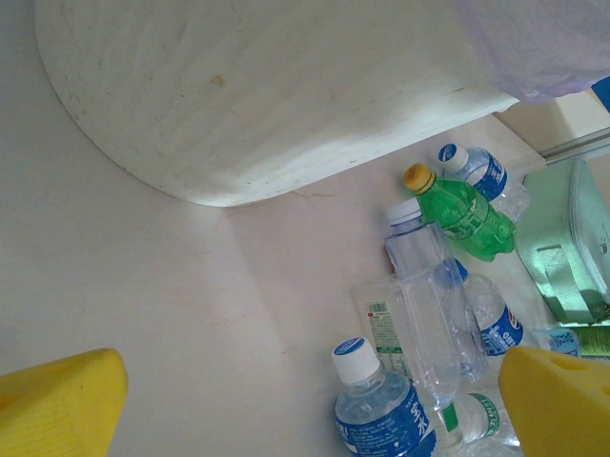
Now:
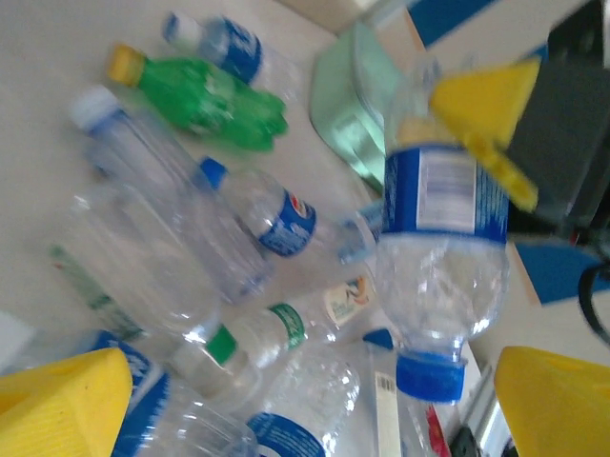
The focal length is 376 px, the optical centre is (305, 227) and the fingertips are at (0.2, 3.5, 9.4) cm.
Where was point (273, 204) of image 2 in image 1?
[495, 310]
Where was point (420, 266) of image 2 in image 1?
out of view
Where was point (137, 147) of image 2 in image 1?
[429, 245]
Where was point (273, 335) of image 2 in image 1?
[478, 421]
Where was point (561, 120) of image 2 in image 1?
out of view
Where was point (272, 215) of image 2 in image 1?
[492, 318]
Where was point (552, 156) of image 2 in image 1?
out of view
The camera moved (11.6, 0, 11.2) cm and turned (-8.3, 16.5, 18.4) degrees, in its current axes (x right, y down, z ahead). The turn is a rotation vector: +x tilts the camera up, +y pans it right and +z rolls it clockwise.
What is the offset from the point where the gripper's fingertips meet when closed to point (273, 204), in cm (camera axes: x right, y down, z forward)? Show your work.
Same point in image 1: (495, 310)
Lens distortion: small
Corrected for the turn = (495, 310) rotated by (8.3, -16.5, -18.4) degrees = (380, 209)
Parallax in x = 380 - 273 = 107 px
Pixels from centre = 380 - 305 = 75 px
Depth = (focal length × move right - pixels from centre × move ahead) / parallax = (376 × 11.6 - 75 × 11.2) / 107 = (4361.6 - 840) / 107 = 3521.6 / 107 = 32.9 cm
Right of the camera = (x - centre x) × depth / focal length = (273 - 305) × 32.9 / 376 = -2.8 cm
Down from the camera = (y - centre y) × depth / focal length = (204 - 227) × 32.9 / 376 = -2.0 cm
Offset = (right, down, depth) - fingertips = (-2.8, -2.0, 32.9) - (0.2, 3.5, 9.4) = (-3.0, -5.5, 23.5) cm
Between the fingers? no
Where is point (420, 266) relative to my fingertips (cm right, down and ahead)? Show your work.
Same point in image 1: out of view, so can't triangulate
Estimated depth ≈ 16.4 cm
Right of the camera = (x - centre x) × depth / focal length = (420 - 305) × 16.4 / 376 = 5.0 cm
Down from the camera = (y - centre y) × depth / focal length = (266 - 227) × 16.4 / 376 = 1.7 cm
Offset = (right, down, depth) - fingertips = (5.0, 1.7, 16.4) - (0.2, 3.5, 9.4) = (4.8, -1.8, 7.0) cm
Between the fingers? no
